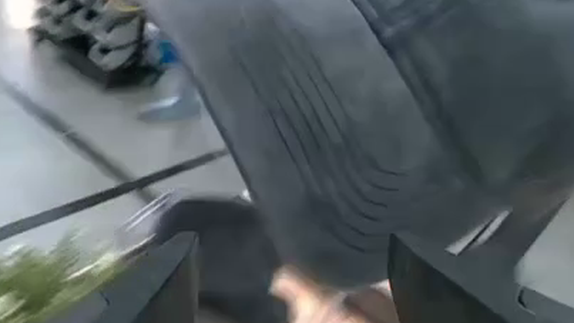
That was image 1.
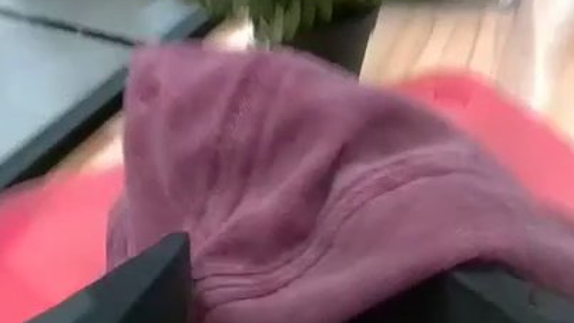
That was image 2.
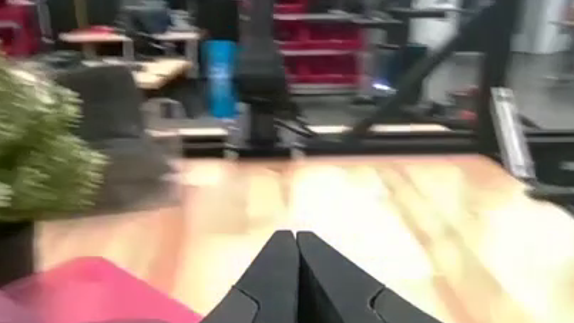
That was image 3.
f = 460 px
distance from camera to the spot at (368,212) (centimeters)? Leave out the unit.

57

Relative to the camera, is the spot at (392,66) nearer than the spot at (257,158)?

no

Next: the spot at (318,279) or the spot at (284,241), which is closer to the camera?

spot at (318,279)

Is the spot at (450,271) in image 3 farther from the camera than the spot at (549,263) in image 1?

no

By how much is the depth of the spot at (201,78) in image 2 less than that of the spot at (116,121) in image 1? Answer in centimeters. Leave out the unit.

267

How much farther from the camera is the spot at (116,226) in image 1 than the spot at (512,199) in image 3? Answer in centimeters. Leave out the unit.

139

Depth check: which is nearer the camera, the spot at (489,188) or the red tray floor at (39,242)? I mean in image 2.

spot at (489,188)

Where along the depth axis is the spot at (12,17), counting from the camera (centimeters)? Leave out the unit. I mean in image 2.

252

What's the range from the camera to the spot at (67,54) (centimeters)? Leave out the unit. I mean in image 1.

320

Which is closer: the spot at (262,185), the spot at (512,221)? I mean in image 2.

spot at (512,221)

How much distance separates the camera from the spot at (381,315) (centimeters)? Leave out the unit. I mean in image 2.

10

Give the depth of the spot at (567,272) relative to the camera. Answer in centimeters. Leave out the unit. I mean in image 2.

8

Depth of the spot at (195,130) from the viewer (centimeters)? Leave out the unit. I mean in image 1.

299

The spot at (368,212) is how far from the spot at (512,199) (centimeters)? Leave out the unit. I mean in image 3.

19

